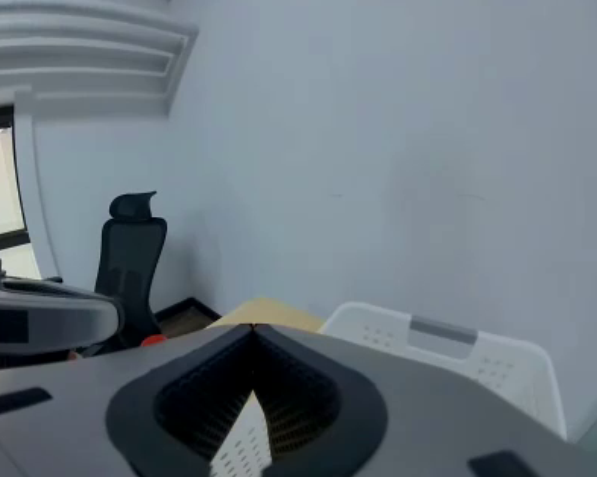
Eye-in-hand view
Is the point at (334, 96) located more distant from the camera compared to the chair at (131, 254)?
No.
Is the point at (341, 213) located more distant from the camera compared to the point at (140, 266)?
No.
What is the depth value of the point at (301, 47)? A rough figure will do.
It's 721 millimetres away.
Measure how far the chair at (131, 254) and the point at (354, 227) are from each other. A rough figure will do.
The distance is about 1089 millimetres.
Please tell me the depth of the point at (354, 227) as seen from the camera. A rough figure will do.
844 millimetres, roughly.
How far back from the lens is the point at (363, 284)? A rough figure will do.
It's 888 millimetres away.
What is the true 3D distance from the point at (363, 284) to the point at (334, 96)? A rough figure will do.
I'd say 698 millimetres.
